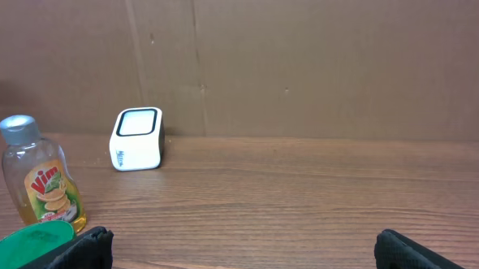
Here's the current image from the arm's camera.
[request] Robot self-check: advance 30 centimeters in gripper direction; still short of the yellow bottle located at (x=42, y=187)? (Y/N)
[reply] N
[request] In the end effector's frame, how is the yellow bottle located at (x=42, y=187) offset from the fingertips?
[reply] Left by 245 millimeters, down by 101 millimeters and forward by 184 millimeters
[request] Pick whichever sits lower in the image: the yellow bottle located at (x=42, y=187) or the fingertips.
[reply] The fingertips
